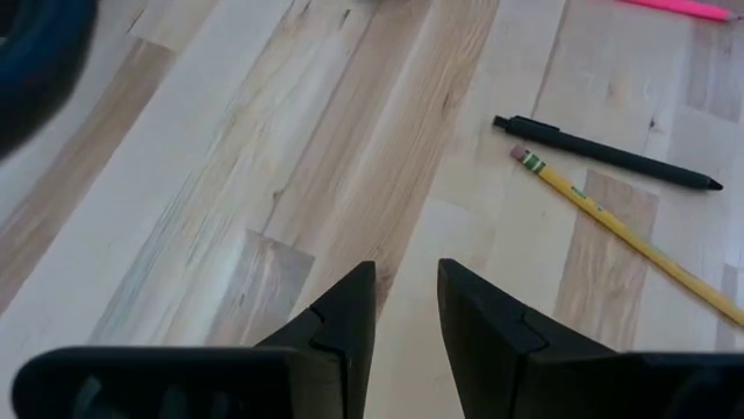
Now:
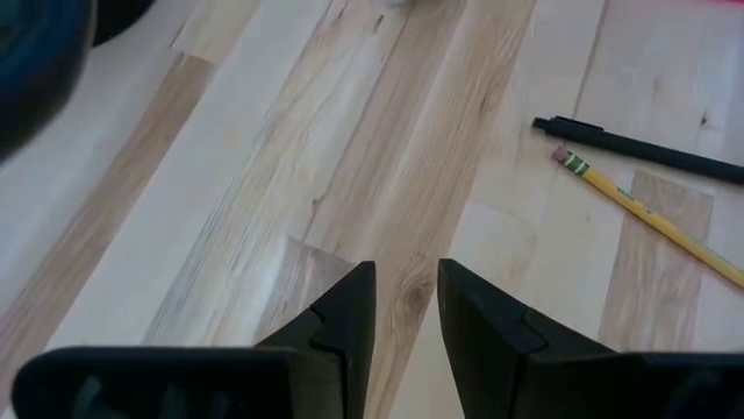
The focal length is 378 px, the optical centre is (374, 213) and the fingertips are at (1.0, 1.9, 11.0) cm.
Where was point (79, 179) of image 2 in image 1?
[25, 166]
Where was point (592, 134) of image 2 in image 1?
[549, 134]
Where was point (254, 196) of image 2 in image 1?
[213, 187]
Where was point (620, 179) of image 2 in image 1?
[574, 178]
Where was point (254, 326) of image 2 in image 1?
[210, 318]
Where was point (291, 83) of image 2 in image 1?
[254, 74]
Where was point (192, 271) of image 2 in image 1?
[146, 263]
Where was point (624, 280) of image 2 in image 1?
[576, 275]
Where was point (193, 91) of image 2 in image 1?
[151, 79]
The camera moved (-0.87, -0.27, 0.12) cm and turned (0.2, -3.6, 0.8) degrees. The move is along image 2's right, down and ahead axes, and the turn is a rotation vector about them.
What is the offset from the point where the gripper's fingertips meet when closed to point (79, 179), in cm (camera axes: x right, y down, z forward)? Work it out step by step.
Same point in image 1: (25, 166)
Lens distortion: small
Without the rotation = (25, 166) rotated by (-0.2, 3.6, -0.8) degrees = (66, 174)
Disparity in x = 66 - 79 = -13 px
Pixels from centre = 66 - 374 = -308 px
Depth = (focal length * move right - pixels from centre * move ahead) / disparity = (378 * (-0.87) - (-308) * 0.12) / (-13) = (-328.86 - (-36.96)) / (-13) = -291.9 / (-13) = 22.5 cm
Right of the camera ≈ -17.8 cm
Down from the camera ≈ -2.0 cm
From the fingertips = (right, down, depth) - fingertips = (-17.8, -2.0, 22.5) - (1.0, 1.9, 11.0) = (-18.8, -3.9, 11.5) cm
Between the fingers? no
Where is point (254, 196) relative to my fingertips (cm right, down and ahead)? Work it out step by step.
Same point in image 1: (213, 187)
Lens distortion: small
Without the rotation = (213, 187) rotated by (-0.2, 3.6, -0.8) degrees = (240, 191)
Disparity in x = 240 - 254 = -14 px
Pixels from centre = 240 - 374 = -134 px
Depth = (focal length * move right - pixels from centre * move ahead) / disparity = (378 * (-0.87) - (-134) * 0.12) / (-14) = (-328.86 - (-16.08)) / (-14) = -312.78 / (-14) = 22.3 cm
Right of the camera = (x - centre x) * depth / focal length = (254 - 374) * 22.3 / 378 = -7.1 cm
Down from the camera = (y - centre y) * depth / focal length = (196 - 213) * 22.3 / 378 = -1.0 cm
From the fingertips = (right, down, depth) - fingertips = (-7.1, -1.0, 22.3) - (1.0, 1.9, 11.0) = (-8.1, -2.9, 11.3) cm
Between the fingers? no
